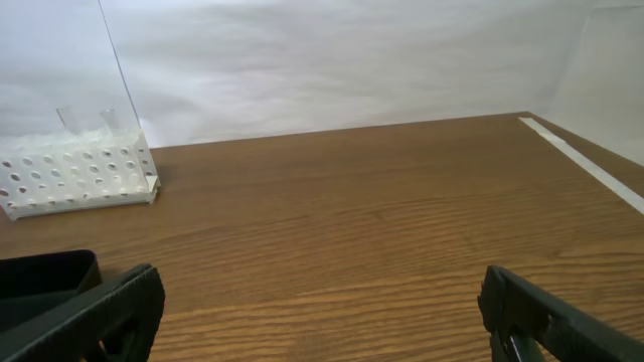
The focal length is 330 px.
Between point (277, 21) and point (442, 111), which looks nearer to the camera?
point (277, 21)

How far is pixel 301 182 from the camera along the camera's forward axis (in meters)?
0.482

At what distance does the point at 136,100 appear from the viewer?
556 millimetres

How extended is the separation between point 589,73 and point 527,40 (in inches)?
5.42

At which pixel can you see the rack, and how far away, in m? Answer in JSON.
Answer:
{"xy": [75, 175], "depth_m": 0.415}

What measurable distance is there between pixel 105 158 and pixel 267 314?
0.963 feet

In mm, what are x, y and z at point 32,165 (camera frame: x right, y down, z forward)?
(-355, -24, 399)

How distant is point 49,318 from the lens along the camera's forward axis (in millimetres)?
63

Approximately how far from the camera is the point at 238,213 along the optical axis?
42.2cm

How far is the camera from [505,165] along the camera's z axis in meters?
0.506

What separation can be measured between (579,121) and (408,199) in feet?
1.579

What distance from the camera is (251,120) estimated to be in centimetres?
60.9

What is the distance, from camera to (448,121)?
66.3 cm

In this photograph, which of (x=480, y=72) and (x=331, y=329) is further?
(x=480, y=72)

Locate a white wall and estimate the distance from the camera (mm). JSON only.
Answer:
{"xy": [332, 60], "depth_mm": 575}

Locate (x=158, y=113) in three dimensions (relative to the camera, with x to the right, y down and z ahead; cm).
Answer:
(-28.7, -12.5, 57.3)

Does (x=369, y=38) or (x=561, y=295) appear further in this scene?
(x=369, y=38)

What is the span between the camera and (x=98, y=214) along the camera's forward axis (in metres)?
0.430

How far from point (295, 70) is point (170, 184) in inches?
11.07
